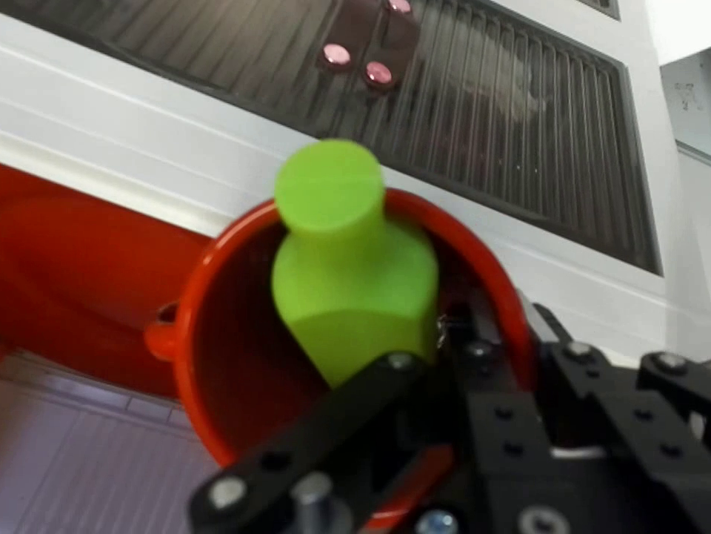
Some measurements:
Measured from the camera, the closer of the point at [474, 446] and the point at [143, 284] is the point at [474, 446].
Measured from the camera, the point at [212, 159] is 10.0 in away.
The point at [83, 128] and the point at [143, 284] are 5.5 in apart.
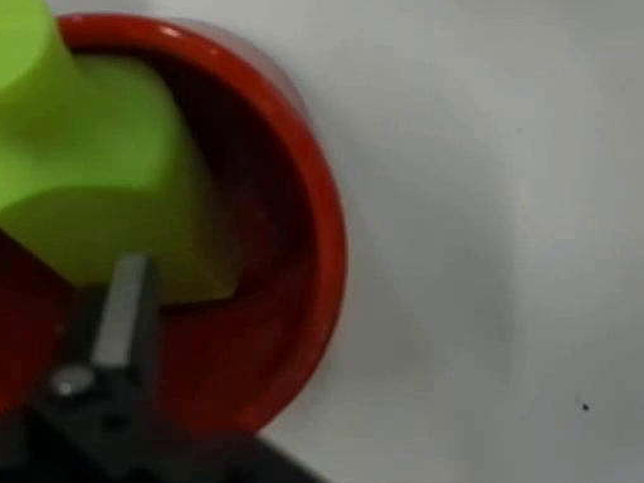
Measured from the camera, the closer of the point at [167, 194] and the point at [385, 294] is the point at [167, 194].
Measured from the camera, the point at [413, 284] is 10.2 in away.
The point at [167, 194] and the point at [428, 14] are 3.8 in apart.
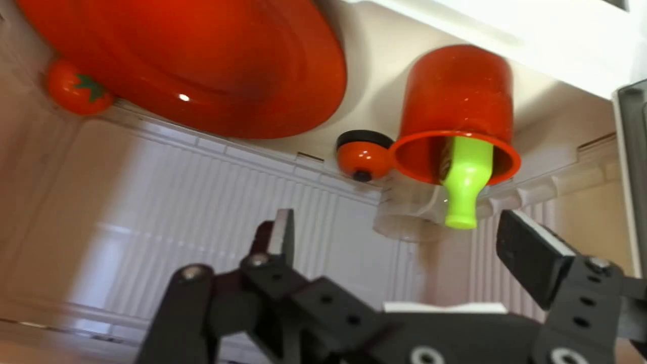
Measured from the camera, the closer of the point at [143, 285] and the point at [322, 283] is the point at [322, 283].
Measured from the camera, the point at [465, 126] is 10.3 in away.
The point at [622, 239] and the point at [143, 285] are 17.2 in apart.
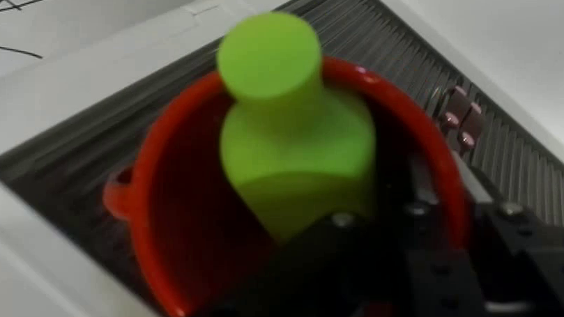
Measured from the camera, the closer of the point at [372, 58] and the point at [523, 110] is the point at [372, 58].
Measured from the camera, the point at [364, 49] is 19.0 in away.
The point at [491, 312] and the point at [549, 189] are 19.7 in apart.
